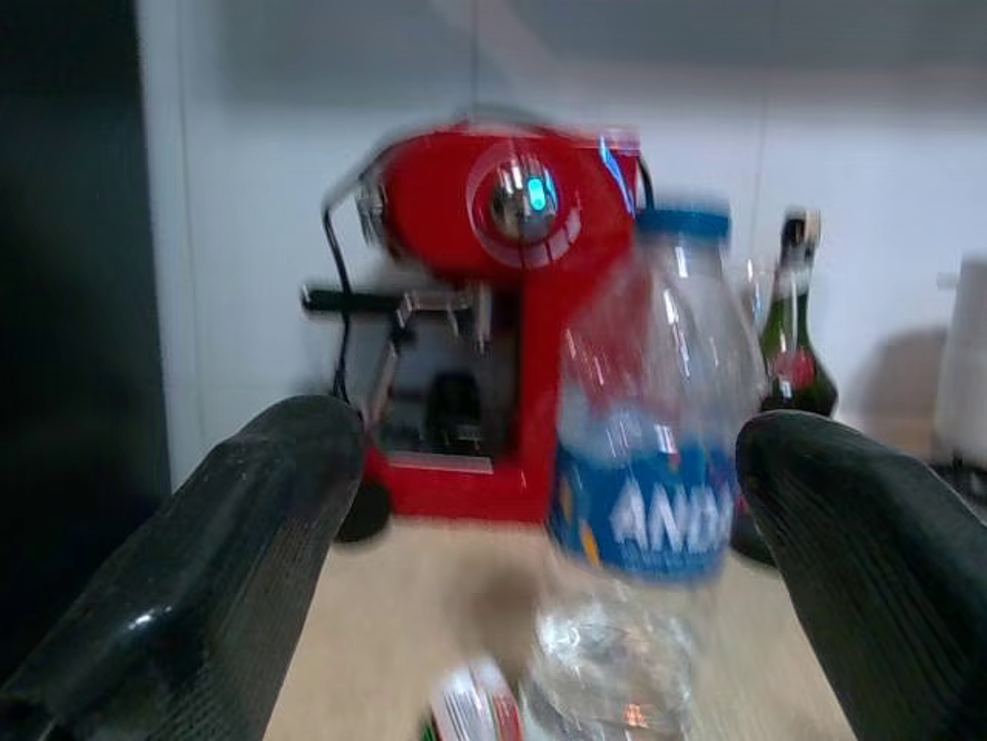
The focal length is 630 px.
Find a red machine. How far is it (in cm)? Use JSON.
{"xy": [515, 212], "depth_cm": 40.8}
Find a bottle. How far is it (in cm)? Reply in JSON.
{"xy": [663, 369], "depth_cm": 18.5}
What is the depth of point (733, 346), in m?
0.191
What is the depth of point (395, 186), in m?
0.422
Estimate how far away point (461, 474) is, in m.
0.457
